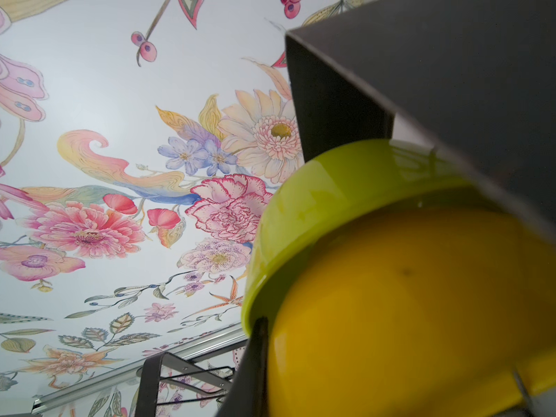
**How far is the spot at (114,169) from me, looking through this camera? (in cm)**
24.3

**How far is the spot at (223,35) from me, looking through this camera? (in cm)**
18.0

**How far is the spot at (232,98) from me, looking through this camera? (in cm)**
21.8

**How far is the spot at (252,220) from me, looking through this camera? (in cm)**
36.4

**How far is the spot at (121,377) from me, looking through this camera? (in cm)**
68.9

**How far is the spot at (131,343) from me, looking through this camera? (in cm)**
59.3

